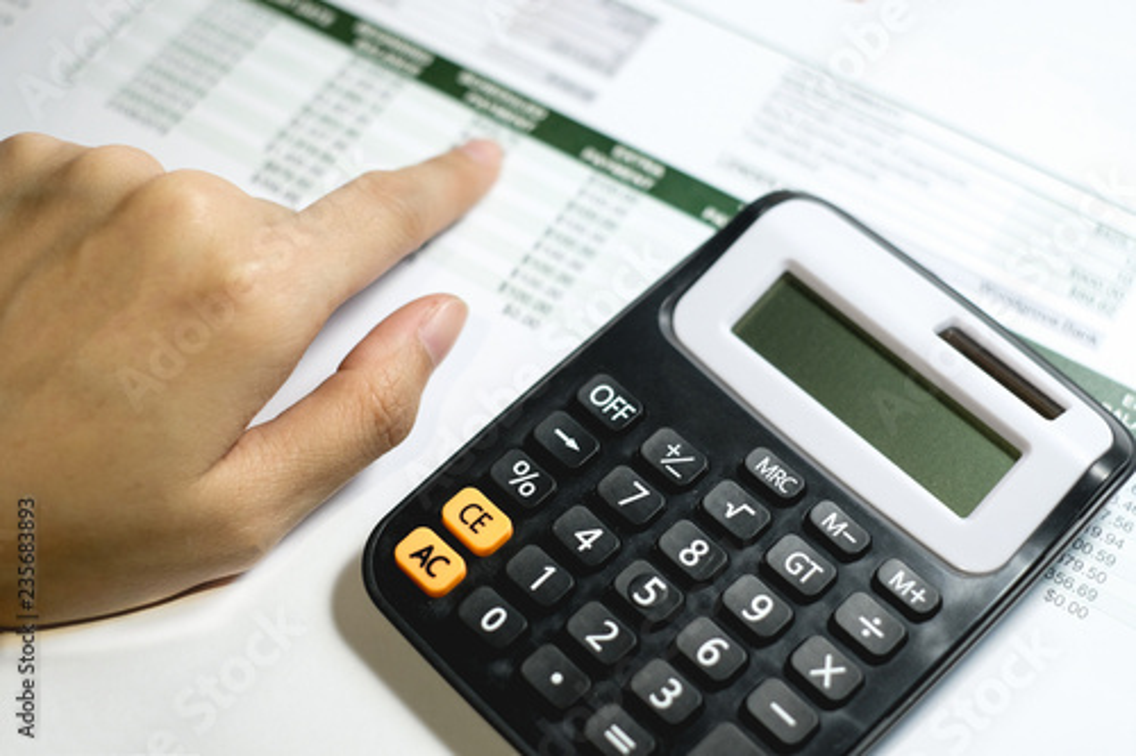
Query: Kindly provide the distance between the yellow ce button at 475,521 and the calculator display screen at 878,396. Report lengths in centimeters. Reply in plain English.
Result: Straight line: 8.2 cm.
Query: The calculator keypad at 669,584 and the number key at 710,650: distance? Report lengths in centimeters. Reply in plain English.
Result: Just about 1.5 cm.
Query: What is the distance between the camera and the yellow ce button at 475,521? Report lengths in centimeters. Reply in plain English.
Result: 32.6 cm, roughly.
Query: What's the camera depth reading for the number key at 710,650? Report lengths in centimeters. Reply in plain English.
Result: I'd estimate 31.2 cm.
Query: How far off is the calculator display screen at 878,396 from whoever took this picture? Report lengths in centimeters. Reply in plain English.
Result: It's roughly 33.5 cm from the lens.
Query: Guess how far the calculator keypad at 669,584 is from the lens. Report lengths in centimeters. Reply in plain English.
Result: Around 31.9 cm.
